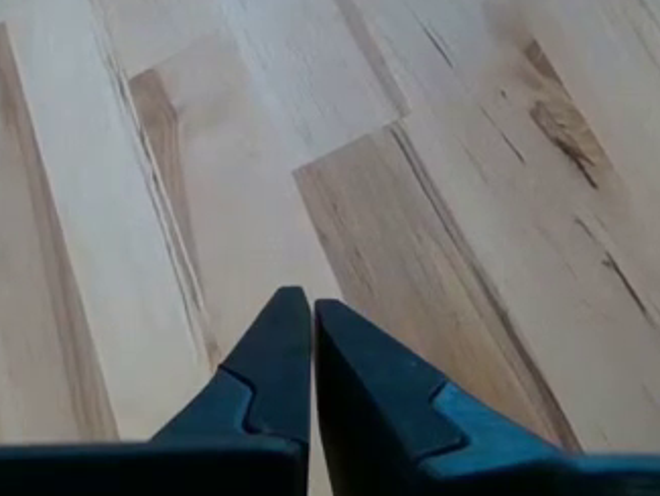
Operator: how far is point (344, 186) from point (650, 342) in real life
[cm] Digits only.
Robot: 9.8
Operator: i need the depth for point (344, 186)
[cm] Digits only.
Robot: 21.7
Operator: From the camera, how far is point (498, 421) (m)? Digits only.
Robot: 0.069
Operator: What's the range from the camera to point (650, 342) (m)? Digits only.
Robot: 0.191
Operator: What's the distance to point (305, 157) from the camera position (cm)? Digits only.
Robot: 22.2
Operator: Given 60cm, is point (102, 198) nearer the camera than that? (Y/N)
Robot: Y
